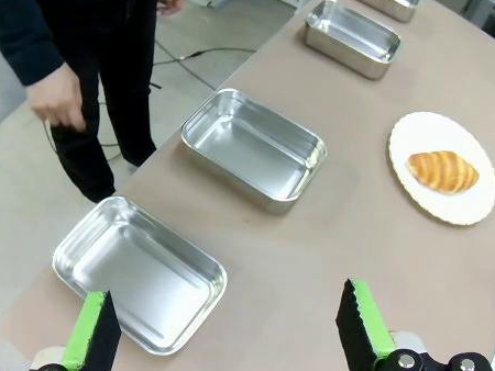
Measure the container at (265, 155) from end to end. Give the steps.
Physical size: about 18.9 cm
Edges: (196, 112), (307, 182)
Apparent size = sqrt((307 - 196)^2 + (182 - 112)^2) = 131 px
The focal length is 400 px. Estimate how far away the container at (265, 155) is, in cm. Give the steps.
Distance from the camera = focal length * physical size / apparent size = 400 * 18.9 / 131 = 57.7 cm
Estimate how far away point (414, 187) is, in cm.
55.8
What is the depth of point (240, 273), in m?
0.498
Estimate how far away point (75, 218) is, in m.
1.513
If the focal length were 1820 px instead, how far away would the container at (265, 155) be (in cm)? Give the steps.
Distance from the camera = focal length * physical size / apparent size = 1820 * 18.9 / 131 = 262.6 cm
